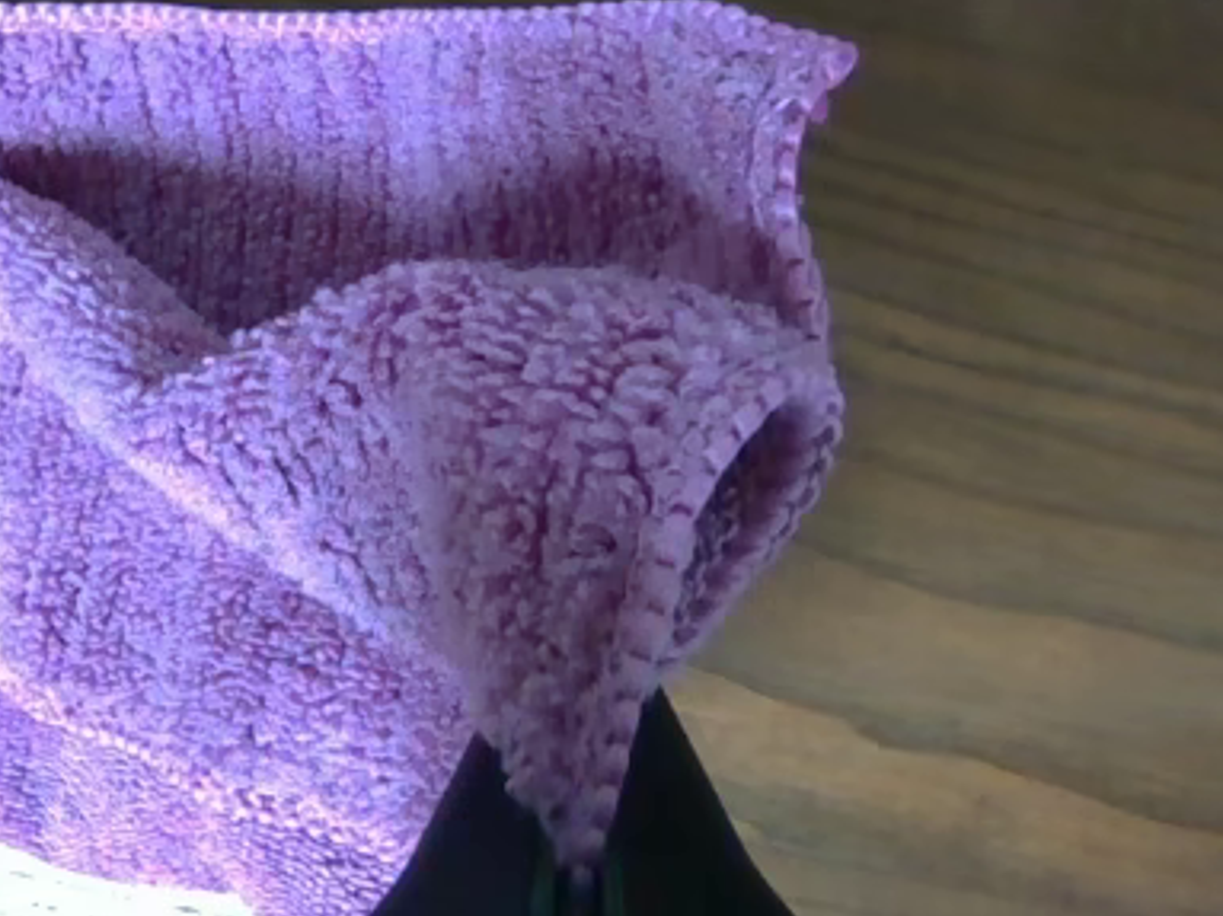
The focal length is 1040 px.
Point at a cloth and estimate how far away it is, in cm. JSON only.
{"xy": [199, 400], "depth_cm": 13.1}
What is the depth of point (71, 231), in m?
0.144
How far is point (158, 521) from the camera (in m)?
0.145
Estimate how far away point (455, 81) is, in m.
0.149
